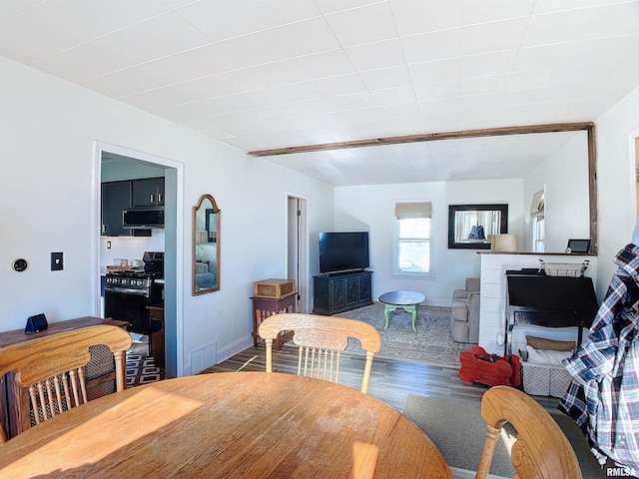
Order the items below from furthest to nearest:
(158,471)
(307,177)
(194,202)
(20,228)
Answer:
(307,177) → (194,202) → (20,228) → (158,471)

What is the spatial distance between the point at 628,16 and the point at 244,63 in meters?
1.96

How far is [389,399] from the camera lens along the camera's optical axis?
3.01m

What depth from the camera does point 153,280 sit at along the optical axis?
3.99m

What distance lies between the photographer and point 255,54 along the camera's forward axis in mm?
2008

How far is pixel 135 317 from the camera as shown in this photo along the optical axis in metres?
4.06

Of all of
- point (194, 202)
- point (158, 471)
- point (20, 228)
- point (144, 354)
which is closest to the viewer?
point (158, 471)

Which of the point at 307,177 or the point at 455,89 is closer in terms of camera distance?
the point at 455,89

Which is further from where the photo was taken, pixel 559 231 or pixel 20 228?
pixel 559 231

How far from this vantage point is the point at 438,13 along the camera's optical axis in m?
1.63

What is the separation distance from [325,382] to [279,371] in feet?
7.61

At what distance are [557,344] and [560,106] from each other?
212 cm

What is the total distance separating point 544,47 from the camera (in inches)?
75.5

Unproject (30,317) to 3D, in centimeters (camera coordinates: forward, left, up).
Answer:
(208, 171, -46)

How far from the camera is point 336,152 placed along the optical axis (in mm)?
4414

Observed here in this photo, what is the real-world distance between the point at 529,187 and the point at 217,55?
552 centimetres

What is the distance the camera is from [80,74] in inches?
89.5

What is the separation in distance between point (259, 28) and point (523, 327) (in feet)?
11.5

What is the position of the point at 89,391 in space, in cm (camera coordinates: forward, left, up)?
(204, 134, -89)

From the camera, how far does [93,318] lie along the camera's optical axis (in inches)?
94.8

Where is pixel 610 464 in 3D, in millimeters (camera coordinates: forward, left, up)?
(2062, -1710, -1323)

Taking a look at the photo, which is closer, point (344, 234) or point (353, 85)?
point (353, 85)

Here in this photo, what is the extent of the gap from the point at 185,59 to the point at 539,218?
5076mm
